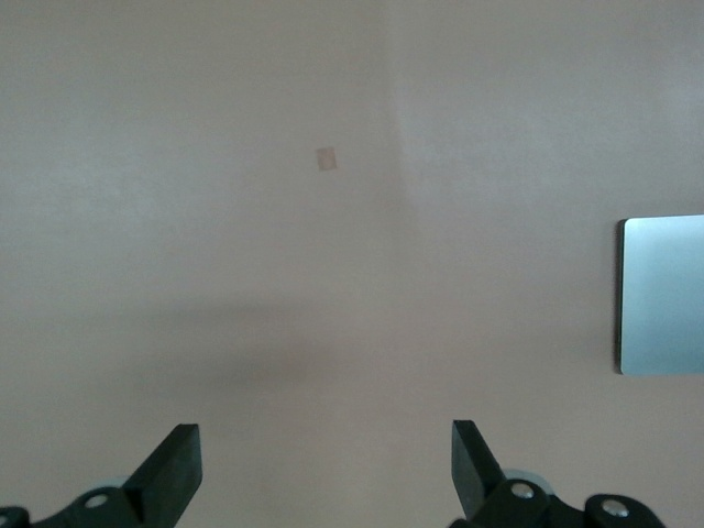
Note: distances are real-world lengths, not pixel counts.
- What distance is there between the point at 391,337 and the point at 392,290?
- Estimated: 6.4 centimeters.
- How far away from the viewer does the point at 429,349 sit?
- 58.1 centimeters from the camera.
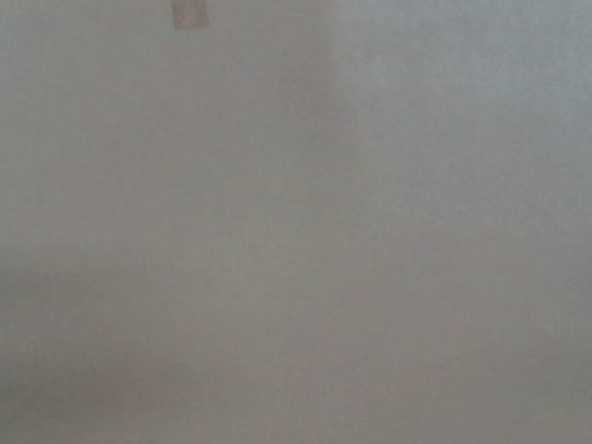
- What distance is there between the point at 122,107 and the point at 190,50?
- Estimated: 6.2 centimeters.
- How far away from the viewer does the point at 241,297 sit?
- 57.1 centimeters from the camera.
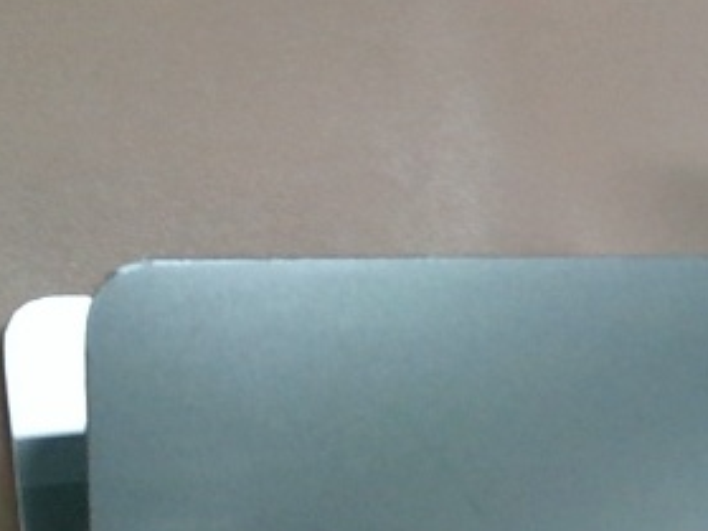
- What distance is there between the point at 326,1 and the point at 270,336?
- Estimated: 13.9 centimeters.
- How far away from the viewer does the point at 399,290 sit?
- 16.5 centimeters from the camera.
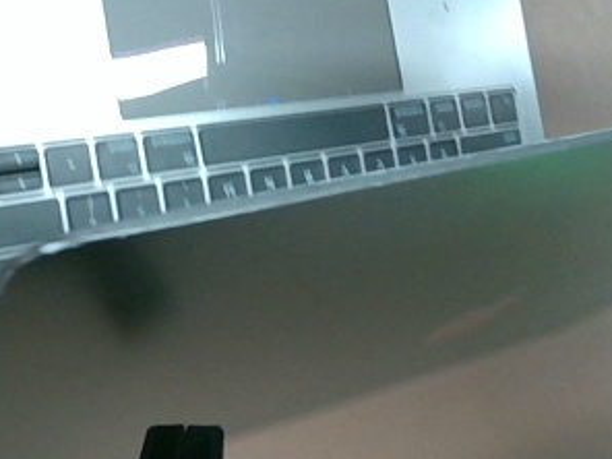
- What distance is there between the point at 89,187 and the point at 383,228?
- Estimated: 14.1 centimeters.
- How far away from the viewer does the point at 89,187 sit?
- 28.6 centimeters from the camera.
